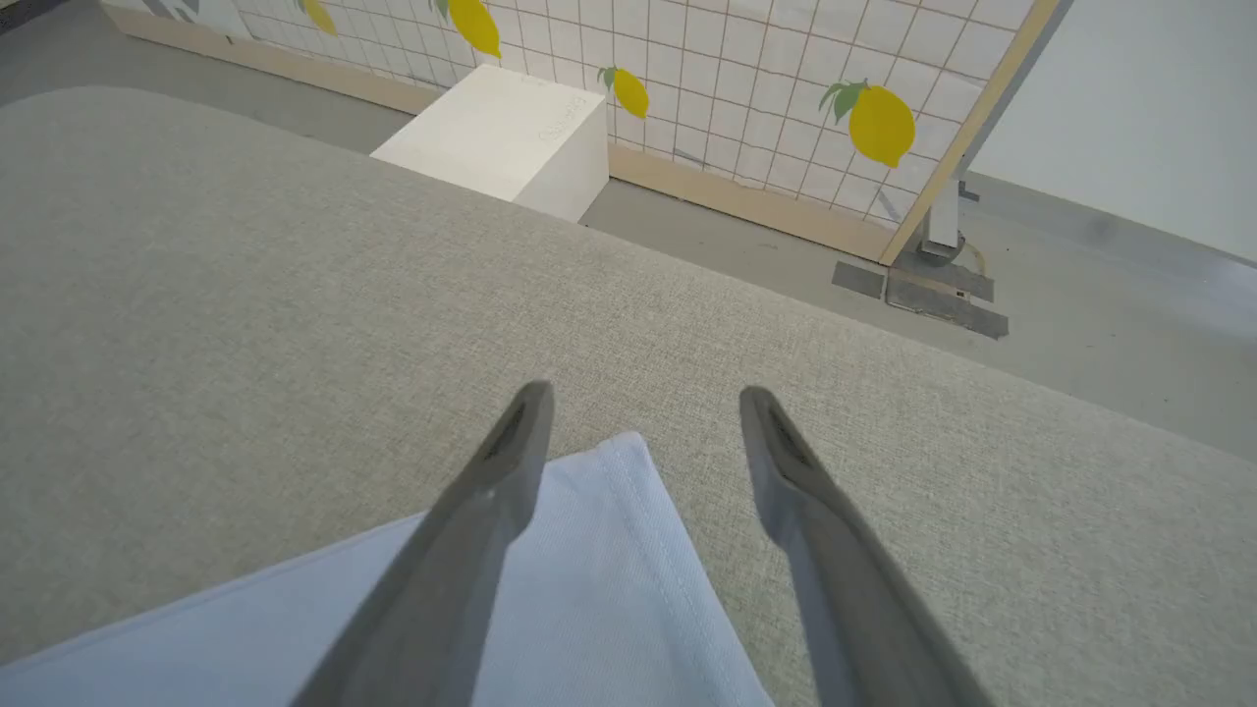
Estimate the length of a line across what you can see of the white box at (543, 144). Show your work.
Actual size ≈ 28.3 cm
Edge pixels: (428, 107), (608, 166)
Size in the image = sqrt((608 - 428)^2 + (166 - 107)^2) = 189 px
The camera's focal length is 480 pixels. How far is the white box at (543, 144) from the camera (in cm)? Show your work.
Distance from the camera = focal length * actual size / size in the image = 480 * 28.3 / 189 = 71.9 cm
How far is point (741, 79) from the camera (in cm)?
61.5
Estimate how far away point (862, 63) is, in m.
0.54
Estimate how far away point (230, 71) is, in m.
1.03
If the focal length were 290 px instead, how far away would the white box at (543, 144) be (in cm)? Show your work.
Distance from the camera = focal length * actual size / size in the image = 290 * 28.3 / 189 = 43.4 cm
